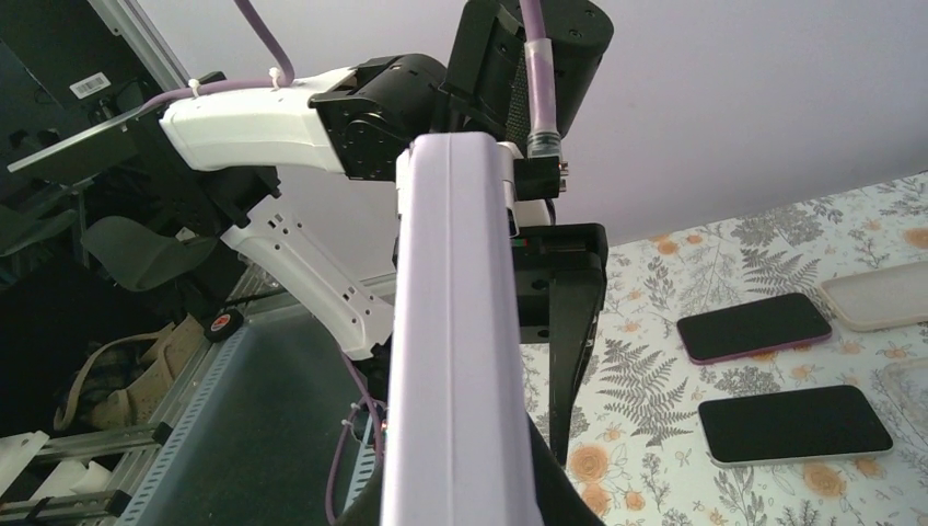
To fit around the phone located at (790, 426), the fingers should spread 68 mm.
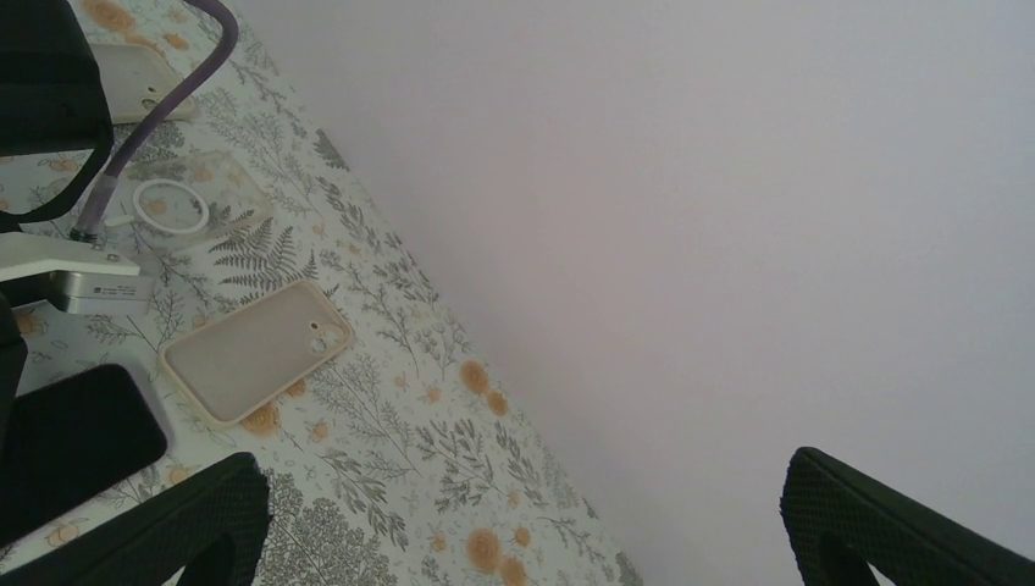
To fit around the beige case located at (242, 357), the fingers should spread 76 mm.
